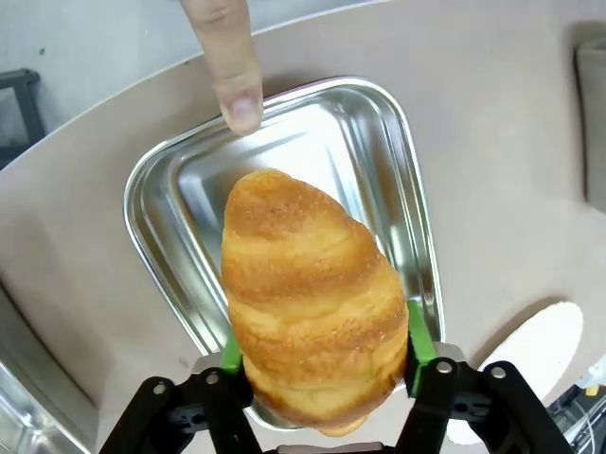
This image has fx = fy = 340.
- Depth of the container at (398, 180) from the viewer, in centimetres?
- ~15.7 cm
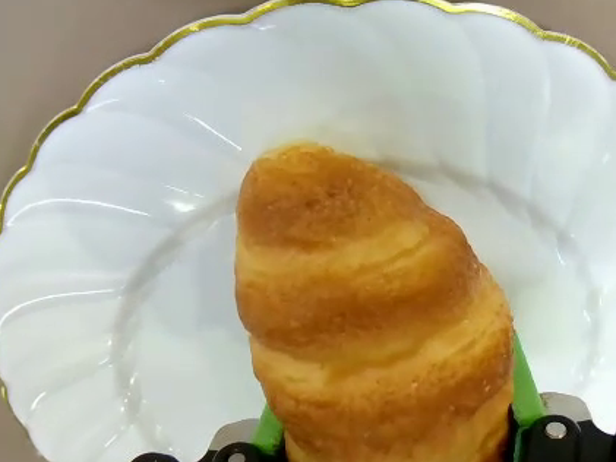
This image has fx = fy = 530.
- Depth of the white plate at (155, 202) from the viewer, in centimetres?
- ~11.9 cm
